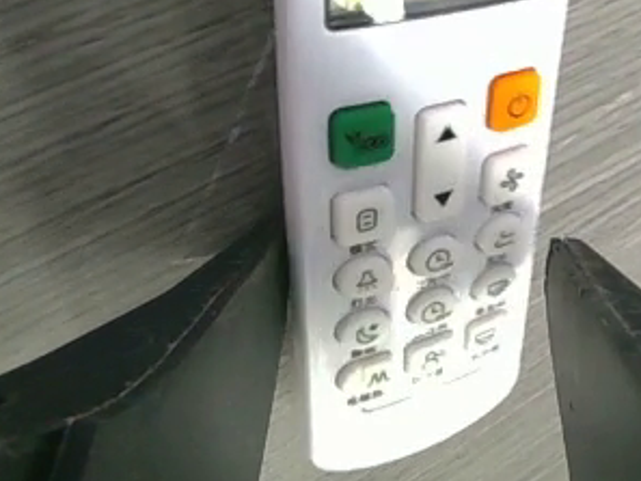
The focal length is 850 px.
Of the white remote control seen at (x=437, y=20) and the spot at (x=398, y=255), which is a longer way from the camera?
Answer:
the spot at (x=398, y=255)
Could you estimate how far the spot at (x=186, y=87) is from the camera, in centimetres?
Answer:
13.0 cm
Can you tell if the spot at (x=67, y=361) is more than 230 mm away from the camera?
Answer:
no
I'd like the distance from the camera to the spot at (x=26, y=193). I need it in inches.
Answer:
5.0 in
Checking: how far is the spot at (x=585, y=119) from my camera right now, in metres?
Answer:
0.177 m
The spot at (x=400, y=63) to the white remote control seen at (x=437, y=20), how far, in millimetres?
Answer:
8 mm
